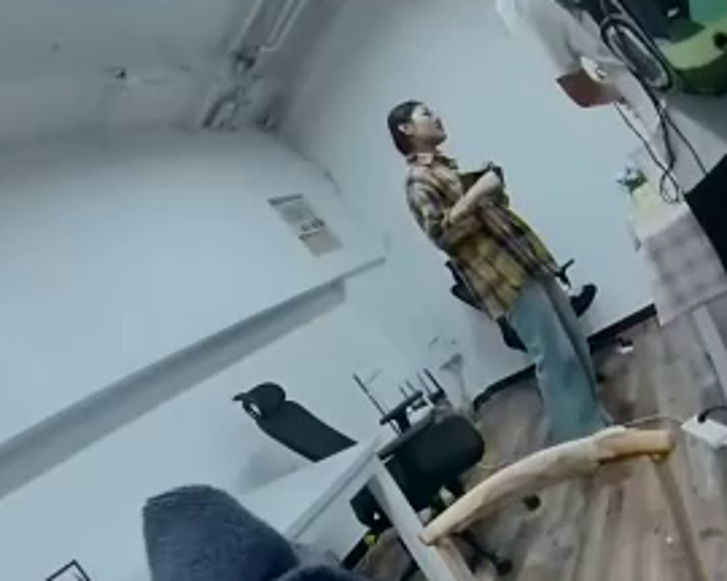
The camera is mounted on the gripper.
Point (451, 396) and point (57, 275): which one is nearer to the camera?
point (57, 275)
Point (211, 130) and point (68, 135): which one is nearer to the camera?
point (68, 135)
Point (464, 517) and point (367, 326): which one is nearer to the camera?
point (464, 517)
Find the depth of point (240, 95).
about 324cm
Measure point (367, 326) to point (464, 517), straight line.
about 253cm
